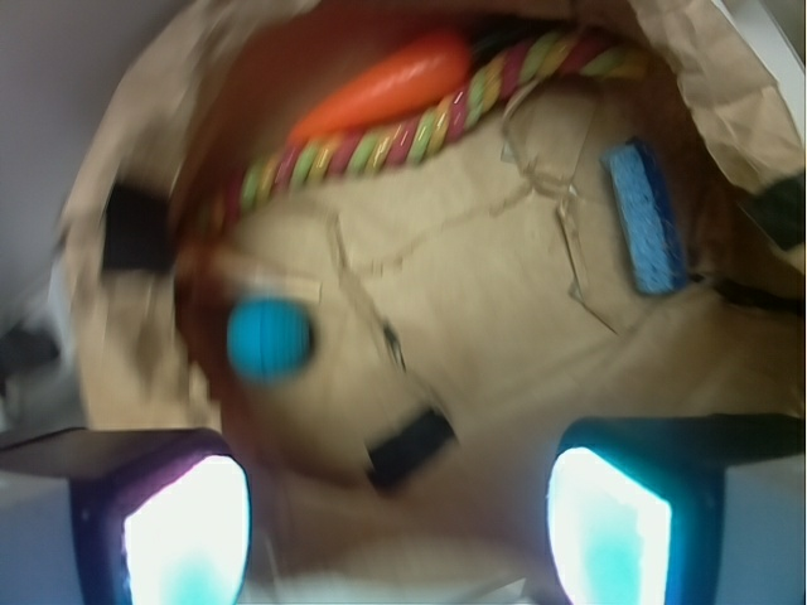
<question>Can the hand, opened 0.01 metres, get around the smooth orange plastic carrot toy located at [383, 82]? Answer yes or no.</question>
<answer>No.</answer>
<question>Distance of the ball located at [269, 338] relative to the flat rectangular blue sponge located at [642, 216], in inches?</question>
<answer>I get 6.8 inches.</answer>
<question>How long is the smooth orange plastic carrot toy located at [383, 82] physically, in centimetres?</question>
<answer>That's around 9.2 centimetres.</answer>
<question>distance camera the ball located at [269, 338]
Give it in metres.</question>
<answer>It's roughly 0.190 metres from the lens.</answer>
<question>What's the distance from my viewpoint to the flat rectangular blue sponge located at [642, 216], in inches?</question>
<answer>6.9 inches, roughly.</answer>
